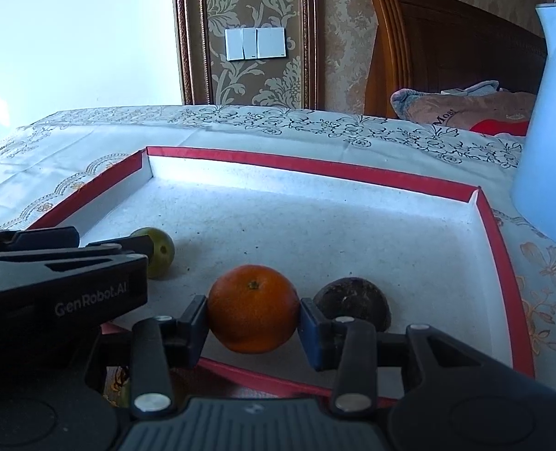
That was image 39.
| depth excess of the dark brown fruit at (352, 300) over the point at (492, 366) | 10.3 centimetres |
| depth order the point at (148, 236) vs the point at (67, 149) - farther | the point at (67, 149) |
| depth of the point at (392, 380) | 14.1 centimetres |
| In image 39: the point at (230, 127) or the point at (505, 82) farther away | the point at (505, 82) |
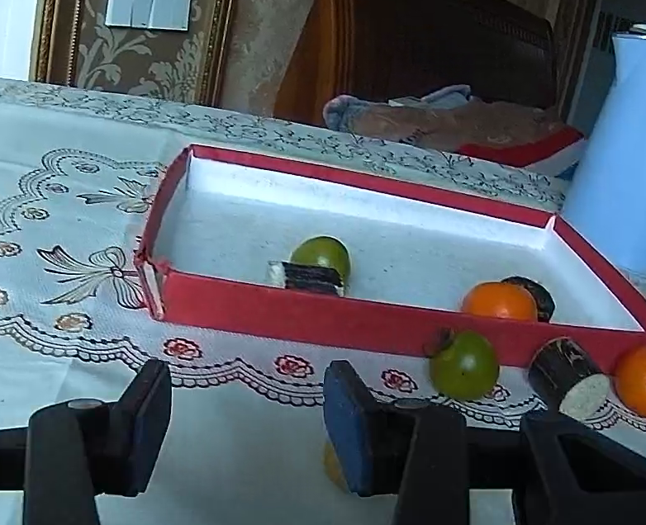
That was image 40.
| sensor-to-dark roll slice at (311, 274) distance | 30.3 centimetres |
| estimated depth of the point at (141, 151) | 51.5 centimetres |
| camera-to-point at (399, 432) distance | 10.8 centimetres |
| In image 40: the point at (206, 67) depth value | 114.4 centimetres |
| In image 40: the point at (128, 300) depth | 30.2 centimetres |
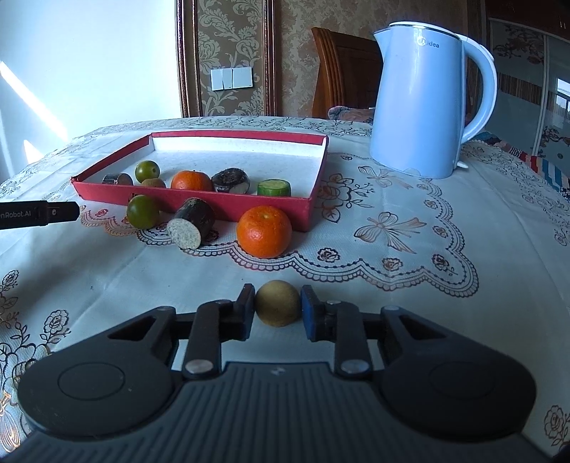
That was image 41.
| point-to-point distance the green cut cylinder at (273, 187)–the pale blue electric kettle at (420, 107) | 25.2 centimetres |
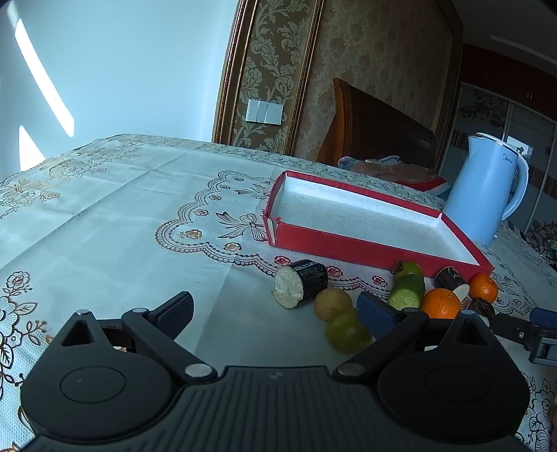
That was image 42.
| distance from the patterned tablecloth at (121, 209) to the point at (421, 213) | 48.6 centimetres |
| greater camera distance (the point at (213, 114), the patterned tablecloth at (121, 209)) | the point at (213, 114) |
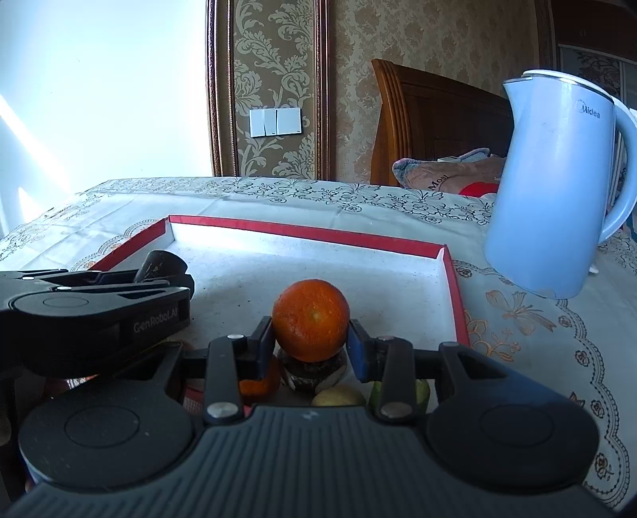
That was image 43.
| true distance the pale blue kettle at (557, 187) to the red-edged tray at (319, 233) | 25.2 centimetres |
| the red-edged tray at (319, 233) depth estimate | 29.1 centimetres |
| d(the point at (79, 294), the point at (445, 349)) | 13.1 centimetres |
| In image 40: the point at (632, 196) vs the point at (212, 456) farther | the point at (632, 196) |
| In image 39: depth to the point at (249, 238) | 25.1 centimetres |
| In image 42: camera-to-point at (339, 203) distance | 43.0 centimetres |
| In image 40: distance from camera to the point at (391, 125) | 125.5 centimetres |
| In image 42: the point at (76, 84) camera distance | 54.1 centimetres |
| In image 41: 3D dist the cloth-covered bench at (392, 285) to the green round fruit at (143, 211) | 22.3 centimetres |
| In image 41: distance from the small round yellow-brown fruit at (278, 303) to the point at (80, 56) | 114.9 centimetres |
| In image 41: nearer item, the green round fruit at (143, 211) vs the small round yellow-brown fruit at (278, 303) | the small round yellow-brown fruit |
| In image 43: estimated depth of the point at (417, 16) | 97.8 centimetres |
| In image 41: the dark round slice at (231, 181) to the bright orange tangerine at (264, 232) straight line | 9.7 centimetres |
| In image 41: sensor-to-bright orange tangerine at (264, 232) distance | 19.3 centimetres |
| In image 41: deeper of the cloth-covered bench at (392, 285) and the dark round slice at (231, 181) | the dark round slice |
